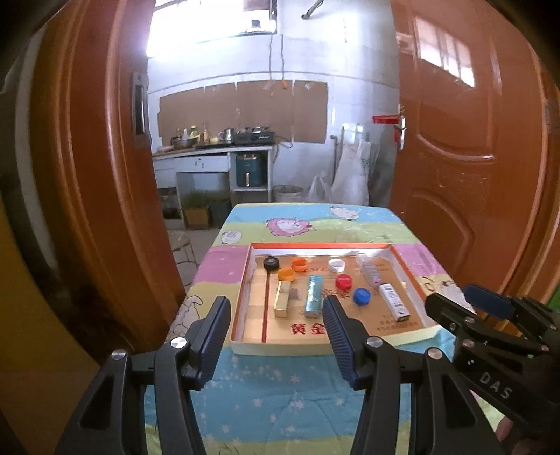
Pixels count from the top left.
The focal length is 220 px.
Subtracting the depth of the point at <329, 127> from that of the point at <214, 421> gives -1.7 m.
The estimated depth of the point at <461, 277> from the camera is 0.5 m.
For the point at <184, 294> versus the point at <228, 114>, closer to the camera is the point at <184, 294>.
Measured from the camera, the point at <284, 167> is 2.1 m away.
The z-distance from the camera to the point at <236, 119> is 1.9 m.
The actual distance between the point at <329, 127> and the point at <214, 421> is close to 2.2 m.
